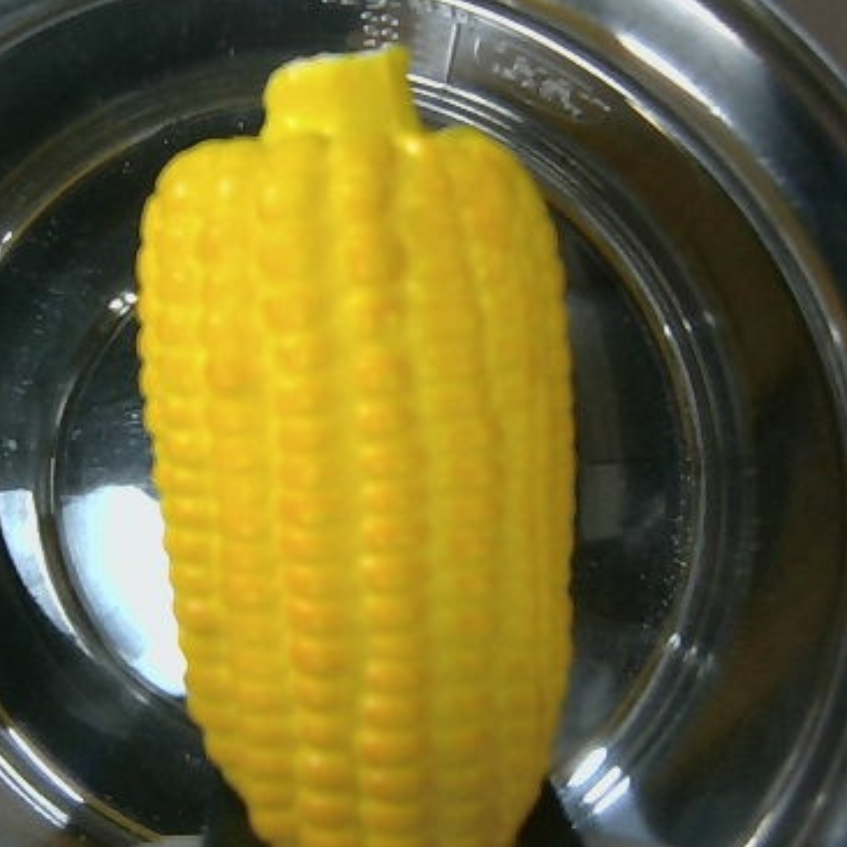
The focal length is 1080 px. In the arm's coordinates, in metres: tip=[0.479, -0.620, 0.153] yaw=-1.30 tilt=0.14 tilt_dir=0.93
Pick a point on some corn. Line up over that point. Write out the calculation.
Corn: pixel (352, 322)
Going straight down, the gripper lands at: (374, 793)
Gap right in the image: about 0.000 m
Gap up in the image: about 0.067 m
Image right, in the arm's axes = (cos(yaw), sin(yaw)) = (cos(-1.30), sin(-1.30)) = (0.267, -0.964)
Image up, in the arm's axes = (-sin(yaw), cos(yaw)) = (0.964, 0.267)
Move = gap right * image right + gap up * image up = 0.000 * (0.267, -0.964) + 0.067 * (0.964, 0.267) = (0.065, 0.018) m
Goal = tip + move = (0.479, -0.620) + (0.065, 0.018) = (0.544, -0.602) m
Distance to move = sqrt(0.065^2 + 0.018^2) = 0.067 m
Lined up before moving (within 0.02 m)? 0.067 >= 0.02, so no
